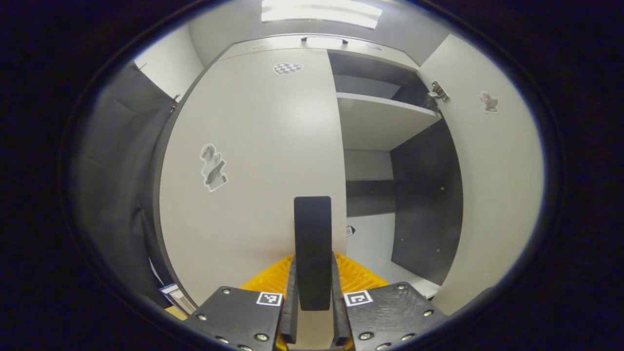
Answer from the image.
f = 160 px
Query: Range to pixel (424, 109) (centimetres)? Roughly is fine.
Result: approximately 23 cm
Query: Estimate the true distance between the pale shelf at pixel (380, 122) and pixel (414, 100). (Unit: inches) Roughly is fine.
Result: approximately 6 in
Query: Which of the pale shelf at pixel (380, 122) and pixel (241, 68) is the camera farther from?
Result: the pale shelf at pixel (380, 122)
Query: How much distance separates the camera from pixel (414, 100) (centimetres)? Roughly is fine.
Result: approximately 30 cm
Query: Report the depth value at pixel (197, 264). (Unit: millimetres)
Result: approximately 126 mm
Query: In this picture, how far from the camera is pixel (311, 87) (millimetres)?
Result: approximately 174 mm
